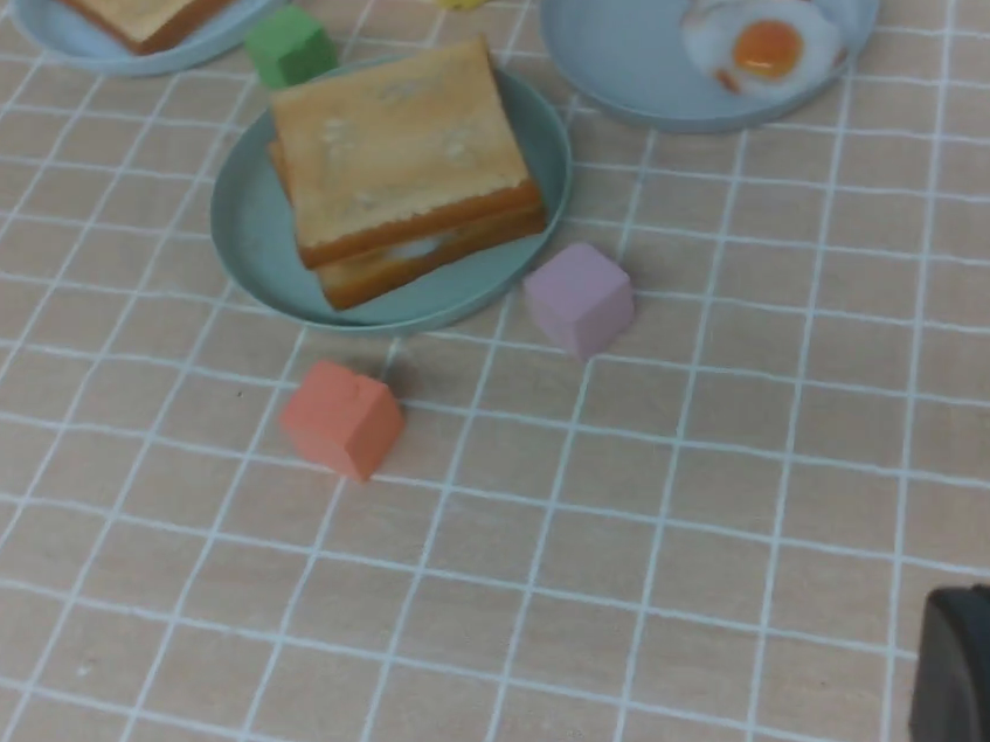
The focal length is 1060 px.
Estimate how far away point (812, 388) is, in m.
0.474
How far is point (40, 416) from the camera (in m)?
0.524
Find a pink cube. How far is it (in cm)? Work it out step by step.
Position in the image: (580, 297)
Edges: (545, 264), (617, 336)
Span in pixels = √((617 − 545)² + (336 − 264)²) = 102 px
Physical span ≈ 4.7 cm
Distance = focal length × physical span ÷ span in pixels = 1060 × 4.7 ÷ 102 = 48.8 cm
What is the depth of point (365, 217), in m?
0.498
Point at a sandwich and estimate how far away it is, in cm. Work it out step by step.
Position in the image: (399, 166)
Edges: (292, 208), (509, 128)
Span in pixels = √((509 − 292)² + (208 − 128)²) = 231 px
Physical span ≈ 11.1 cm
Distance = focal length × physical span ÷ span in pixels = 1060 × 11.1 ÷ 231 = 50.9 cm
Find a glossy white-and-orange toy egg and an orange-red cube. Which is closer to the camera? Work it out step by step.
Glossy white-and-orange toy egg: at (762, 40), depth ≈ 57.7 cm
Orange-red cube: at (341, 414), depth ≈ 45.9 cm
Depths: 45.9 < 57.7
Closer: orange-red cube
